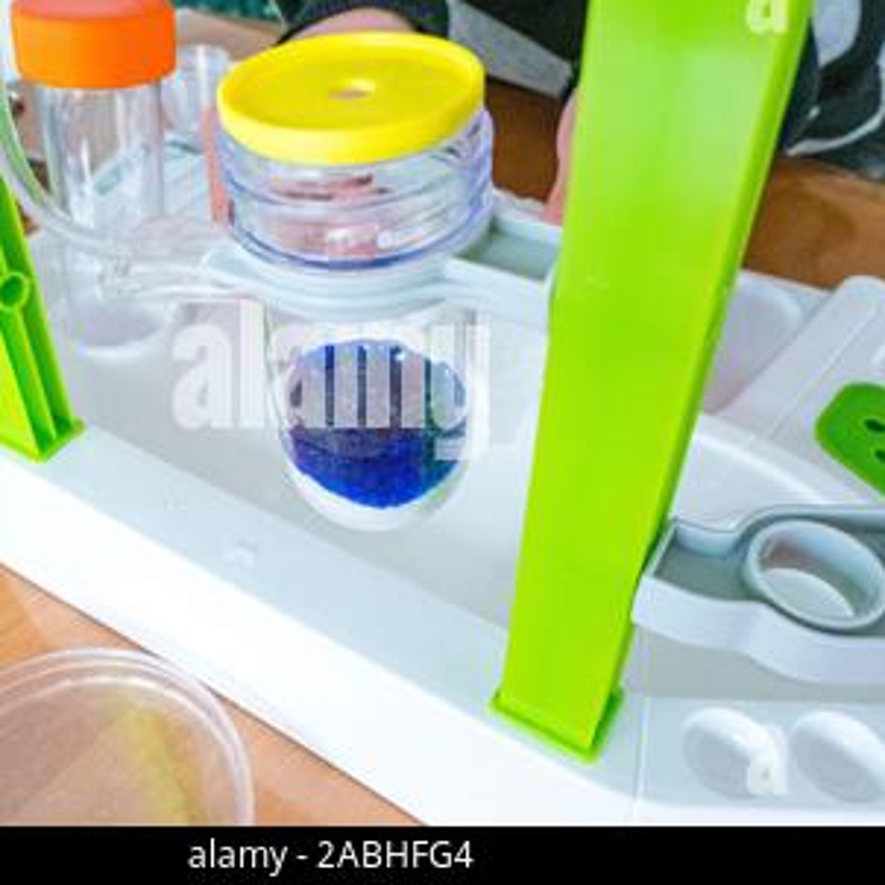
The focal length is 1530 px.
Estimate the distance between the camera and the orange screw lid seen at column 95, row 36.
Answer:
approx. 0.360 meters
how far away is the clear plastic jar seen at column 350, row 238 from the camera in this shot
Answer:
approx. 0.314 meters
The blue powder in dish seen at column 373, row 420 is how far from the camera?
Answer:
approx. 0.391 meters
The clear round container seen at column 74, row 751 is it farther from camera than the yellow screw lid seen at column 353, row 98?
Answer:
yes
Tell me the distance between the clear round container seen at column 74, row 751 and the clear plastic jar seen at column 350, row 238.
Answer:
approx. 0.150 meters
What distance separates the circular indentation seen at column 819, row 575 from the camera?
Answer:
approx. 0.300 meters
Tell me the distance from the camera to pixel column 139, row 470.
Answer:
approx. 0.391 meters
